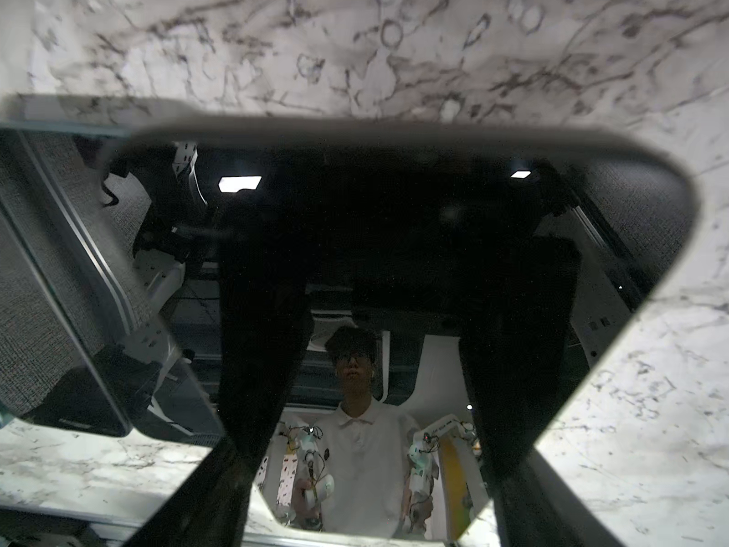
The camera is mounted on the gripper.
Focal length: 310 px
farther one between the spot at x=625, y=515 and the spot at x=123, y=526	the spot at x=123, y=526
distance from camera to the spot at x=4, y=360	146 mm
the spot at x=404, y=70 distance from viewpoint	78 mm
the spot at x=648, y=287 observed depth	100 mm
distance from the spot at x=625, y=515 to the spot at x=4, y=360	320 mm
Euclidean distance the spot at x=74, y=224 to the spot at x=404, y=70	120 mm
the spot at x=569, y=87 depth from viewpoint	75 mm
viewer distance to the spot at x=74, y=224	107 mm
